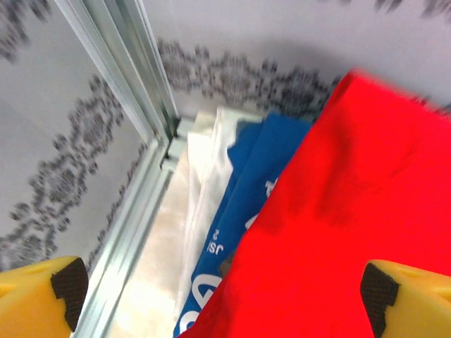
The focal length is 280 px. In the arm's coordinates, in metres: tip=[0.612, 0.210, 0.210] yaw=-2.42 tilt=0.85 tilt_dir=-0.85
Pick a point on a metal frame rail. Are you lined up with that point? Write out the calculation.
Metal frame rail: at (134, 204)
Going straight down, the gripper lands at: (223, 278)
Error right in the image ~ -0.104 m
Error up in the image ~ 0.085 m
Image right, in the arm's axes = (cos(yaw), sin(yaw)) = (cos(-2.42), sin(-2.42)) = (-0.751, -0.661)
Image up, in the arm's axes = (-sin(yaw), cos(yaw)) = (0.661, -0.751)
Move = error right * image right + error up * image up = -0.104 * (-0.751, -0.661) + 0.085 * (0.661, -0.751) = (0.134, 0.005) m
Goal = tip + move = (0.612, 0.210) + (0.134, 0.005) = (0.746, 0.215) m
Length of the move = sqrt(0.134**2 + 0.005**2) = 0.134 m
Lined up (within 0.02 m)? 0.134 >= 0.02, so no
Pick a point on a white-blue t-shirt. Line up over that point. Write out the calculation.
White-blue t-shirt: at (236, 190)
Going straight down, the gripper lands at: (223, 278)
Error right in the image ~ 0.011 m
Error up in the image ~ 0.068 m
Image right, in the arm's axes = (cos(yaw), sin(yaw)) = (cos(-2.42), sin(-2.42)) = (-0.751, -0.661)
Image up, in the arm's axes = (-sin(yaw), cos(yaw)) = (0.661, -0.751)
Move = error right * image right + error up * image up = 0.011 * (-0.751, -0.661) + 0.068 * (0.661, -0.751) = (0.037, -0.058) m
Goal = tip + move = (0.612, 0.210) + (0.037, -0.058) = (0.649, 0.152) m
Length of the move = sqrt(0.037**2 + (-0.058)**2) = 0.069 m
Lined up before the move (within 0.02 m)? 0.069 >= 0.02, so no
